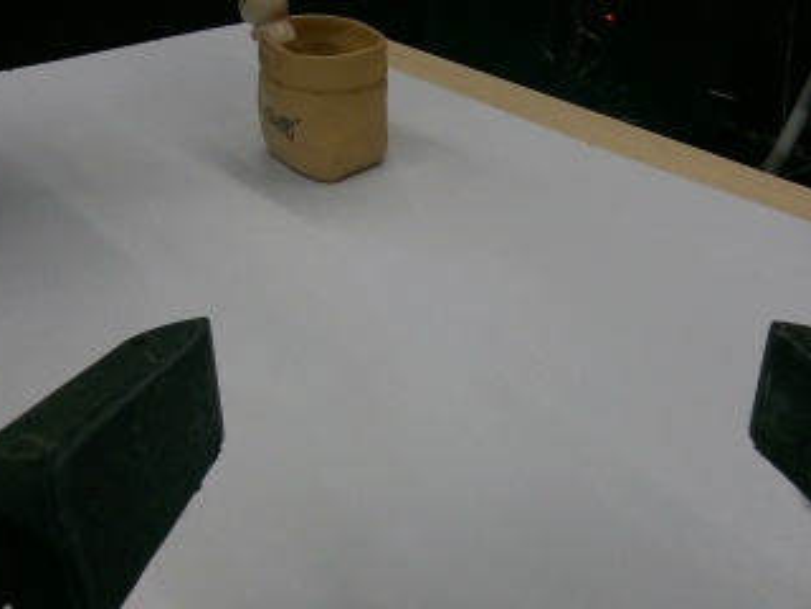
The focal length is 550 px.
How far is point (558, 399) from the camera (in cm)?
22.3
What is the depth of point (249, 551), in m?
0.17
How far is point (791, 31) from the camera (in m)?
1.44
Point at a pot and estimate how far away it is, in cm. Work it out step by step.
Position in the image: (325, 97)
Opposite edges: (259, 91), (386, 91)
Size in pixels = 386 - 259 = 127 px
Physical size: about 7.4 cm
Depth = focal length * physical size / size in pixels = 550 * 7.4 / 127 = 32.0 cm
